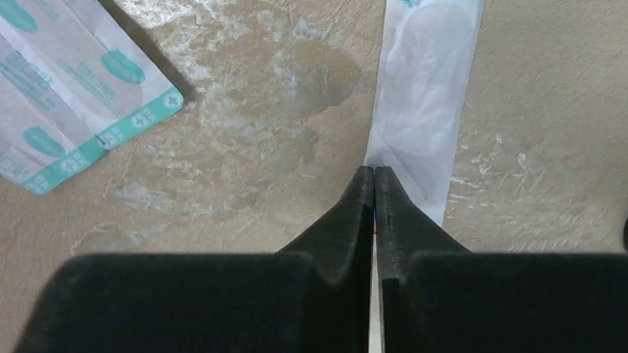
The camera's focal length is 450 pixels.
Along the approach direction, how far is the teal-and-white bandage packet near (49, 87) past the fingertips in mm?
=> 8
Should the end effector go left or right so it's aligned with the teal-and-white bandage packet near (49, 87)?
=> left
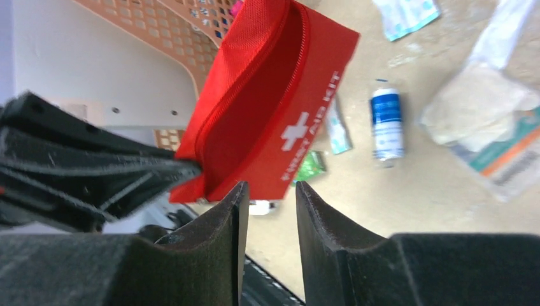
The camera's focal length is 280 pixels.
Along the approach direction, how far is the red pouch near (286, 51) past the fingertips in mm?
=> 88
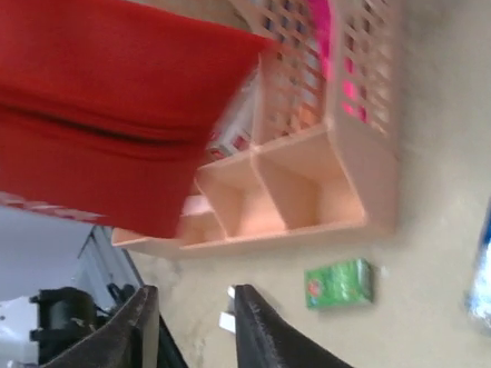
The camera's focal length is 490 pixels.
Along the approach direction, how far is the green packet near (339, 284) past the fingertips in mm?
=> 140
